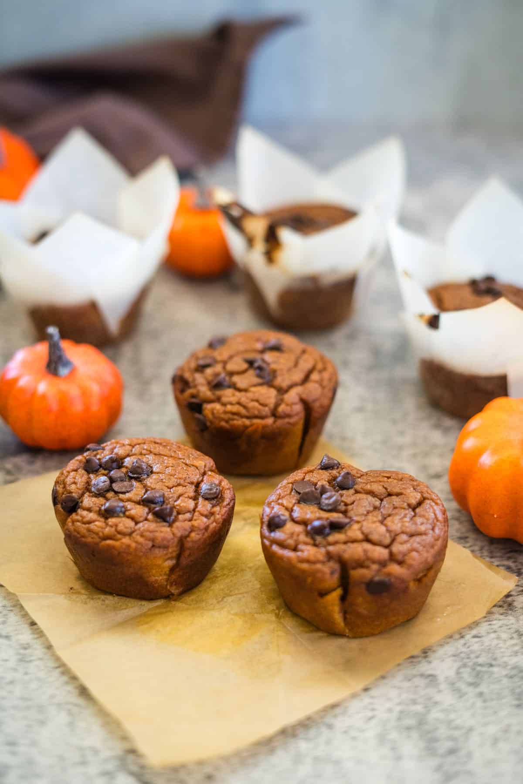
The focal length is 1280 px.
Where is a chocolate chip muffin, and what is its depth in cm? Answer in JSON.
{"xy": [354, 545], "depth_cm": 47.2}
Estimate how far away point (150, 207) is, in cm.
65.0
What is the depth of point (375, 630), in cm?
48.0
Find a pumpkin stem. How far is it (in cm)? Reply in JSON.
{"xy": [57, 354], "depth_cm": 55.9}
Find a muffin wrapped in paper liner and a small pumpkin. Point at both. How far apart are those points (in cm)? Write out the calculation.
Muffin wrapped in paper liner: pixel (310, 187), depth ≈ 69.8 cm
Small pumpkin: pixel (198, 238), depth ≈ 70.1 cm
Gap across the image ≈ 6.7 cm
Depth gap = 70.1 − 69.8 = 0.3 cm
Distance = √(gap across the image² + depth gap²) = √(6.7² + 0.3²) = 6.7 cm
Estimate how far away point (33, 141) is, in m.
0.753
